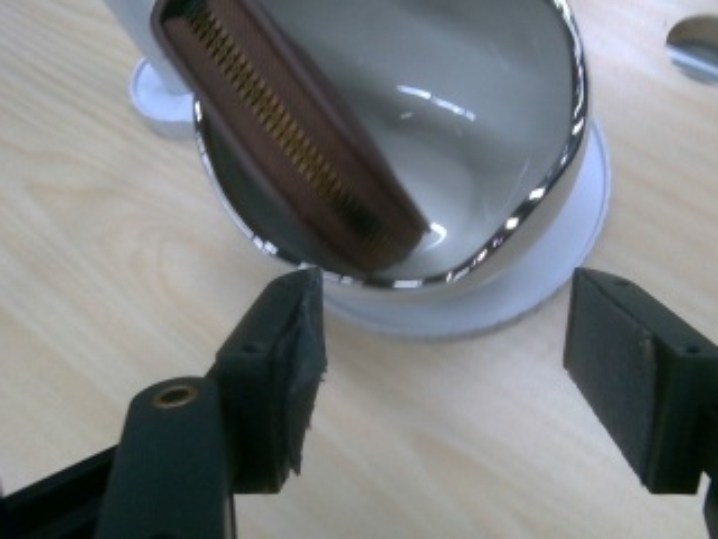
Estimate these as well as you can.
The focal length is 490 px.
The bowl at column 488, row 102 has a depth from the camera of 18.9 cm.
Of the spot at column 532, row 400 and the spot at column 232, row 113, the lower depth value goes to the spot at column 232, row 113.
Seen from the camera, the spot at column 651, row 499 lies at a depth of 17.7 cm.
The image puts the spot at column 57, row 358 at a depth of 23.7 cm.
In camera coordinates, the spot at column 627, row 259 has a depth of 21.8 cm.
The spot at column 707, row 234 lies at roughly 21.8 cm from the camera.
The estimated depth of the spot at column 137, row 268 from the camera is 24.6 cm.
